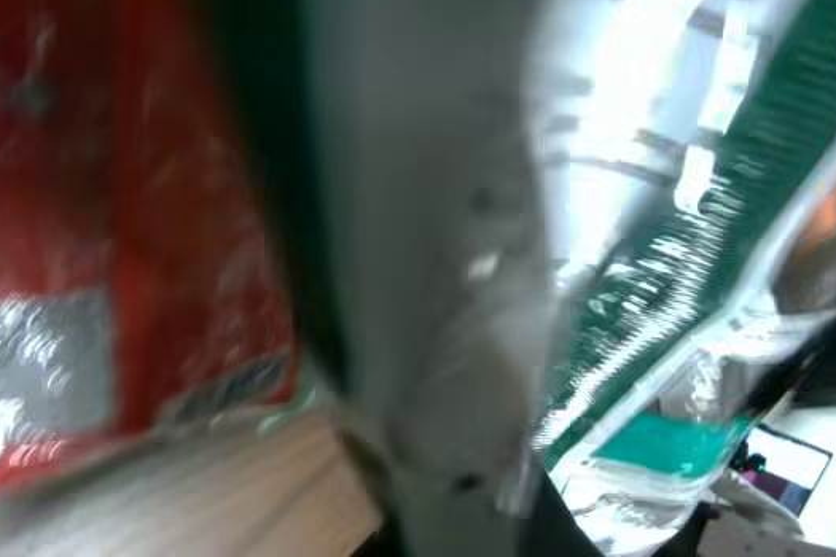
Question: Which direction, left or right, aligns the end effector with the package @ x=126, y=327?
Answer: Left

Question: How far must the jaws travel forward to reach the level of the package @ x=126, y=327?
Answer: 2.2 centimetres

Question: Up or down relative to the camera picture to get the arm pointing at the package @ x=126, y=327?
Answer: Up

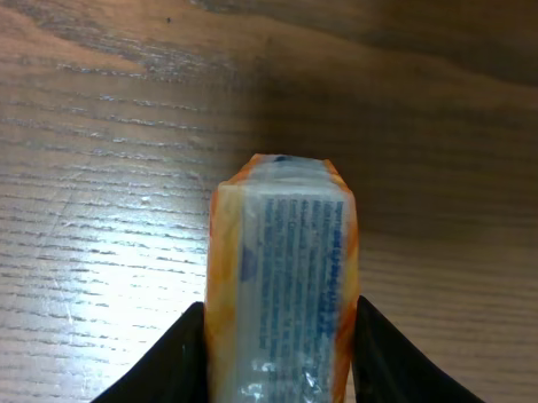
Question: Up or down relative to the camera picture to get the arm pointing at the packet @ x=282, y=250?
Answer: Up

